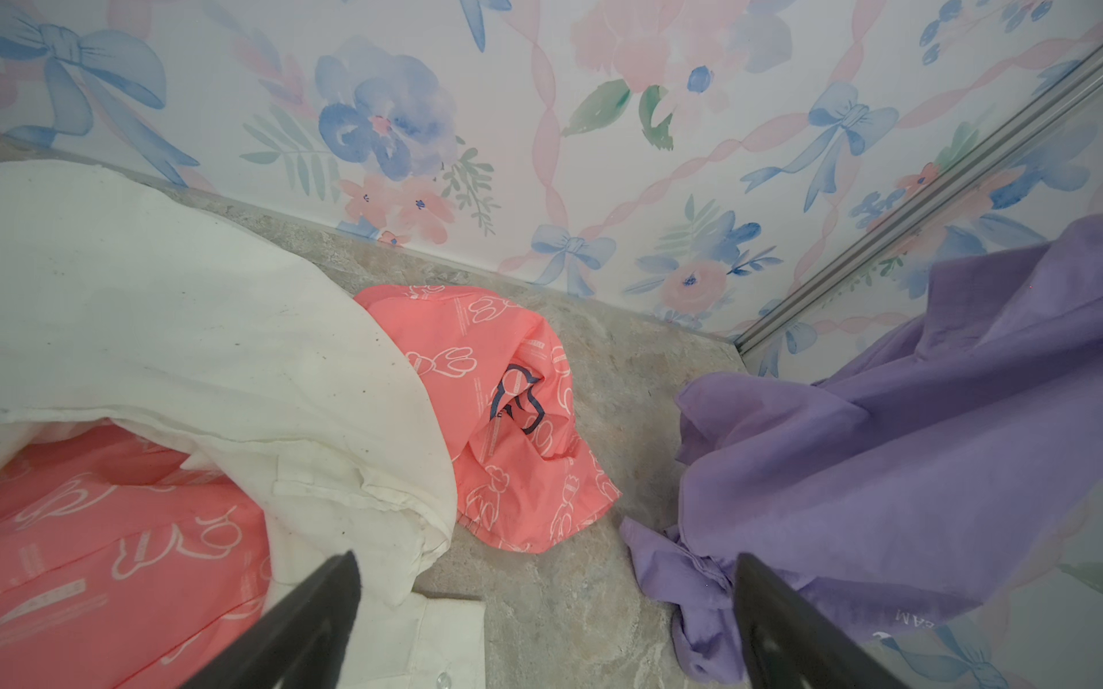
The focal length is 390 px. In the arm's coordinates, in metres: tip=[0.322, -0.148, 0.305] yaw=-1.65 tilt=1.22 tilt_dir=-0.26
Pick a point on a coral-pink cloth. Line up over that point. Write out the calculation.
Coral-pink cloth: at (495, 334)
Going straight down, the gripper lands at: (371, 667)
Error right in the picture ≈ 0.037 m
Error up in the picture ≈ 0.233 m
Picture right, in the arm's axes = (cos(yaw), sin(yaw)) = (cos(-1.65), sin(-1.65)) = (-0.079, -0.997)
Picture up, in the arm's axes = (-sin(yaw), cos(yaw)) = (0.997, -0.079)
Move = error right × picture right + error up × picture up = 0.037 × (-0.079, -0.997) + 0.233 × (0.997, -0.079) = (0.229, -0.055) m
New position = tip + move = (0.322, -0.148) + (0.229, -0.055) = (0.551, -0.203) m
Length of the move = √(0.229² + (-0.055)²) = 0.236 m
Lined up before the move (within 0.02 m)? 0.236 ≥ 0.02, so no
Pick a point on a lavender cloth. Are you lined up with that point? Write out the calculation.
Lavender cloth: at (894, 455)
Going straight down, the gripper lands at: (371, 667)
Error right in the picture ≈ 0.295 m
Error up in the picture ≈ 0.104 m
Picture right, in the arm's axes = (cos(yaw), sin(yaw)) = (cos(-1.65), sin(-1.65)) = (-0.079, -0.997)
Picture up, in the arm's axes = (-sin(yaw), cos(yaw)) = (0.997, -0.079)
Move = error right × picture right + error up × picture up = 0.295 × (-0.079, -0.997) + 0.104 × (0.997, -0.079) = (0.080, -0.302) m
New position = tip + move = (0.322, -0.148) + (0.080, -0.302) = (0.402, -0.450) m
Length of the move = √(0.080² + (-0.302)²) = 0.312 m
Lined up (within 0.02 m)? 0.312 ≥ 0.02, so no
